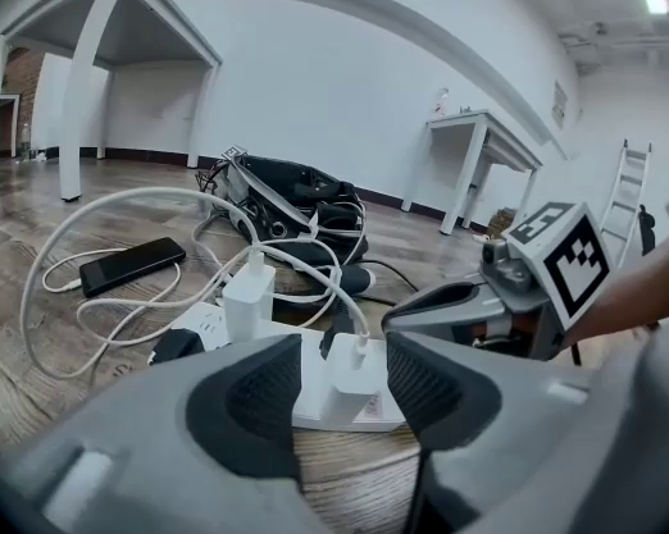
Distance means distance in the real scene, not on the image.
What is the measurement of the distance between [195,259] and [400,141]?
151.5 centimetres

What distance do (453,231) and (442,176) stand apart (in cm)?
56.0

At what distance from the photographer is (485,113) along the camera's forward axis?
2.229 ft

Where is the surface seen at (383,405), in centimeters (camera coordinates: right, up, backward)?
(3.8, -11.5, -14.2)

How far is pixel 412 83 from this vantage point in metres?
0.999

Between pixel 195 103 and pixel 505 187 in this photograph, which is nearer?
pixel 195 103

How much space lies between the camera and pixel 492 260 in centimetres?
15.1

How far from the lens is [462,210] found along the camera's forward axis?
64.75 inches

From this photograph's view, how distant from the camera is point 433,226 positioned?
120.5 cm

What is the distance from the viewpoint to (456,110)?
1129mm

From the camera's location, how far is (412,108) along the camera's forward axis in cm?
110.1

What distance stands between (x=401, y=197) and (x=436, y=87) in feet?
3.192

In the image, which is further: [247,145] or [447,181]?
[447,181]

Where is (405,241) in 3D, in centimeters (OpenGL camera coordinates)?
(27.3, 9.6, -70.9)

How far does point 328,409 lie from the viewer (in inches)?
4.47

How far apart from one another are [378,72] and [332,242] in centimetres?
146.9

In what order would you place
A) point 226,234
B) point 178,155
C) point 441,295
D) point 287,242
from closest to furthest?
1. point 441,295
2. point 287,242
3. point 226,234
4. point 178,155

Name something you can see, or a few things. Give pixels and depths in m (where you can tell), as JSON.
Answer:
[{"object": "black phone", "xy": [130, 265]}, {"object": "taller white charger", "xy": [247, 301], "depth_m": 0.134}]
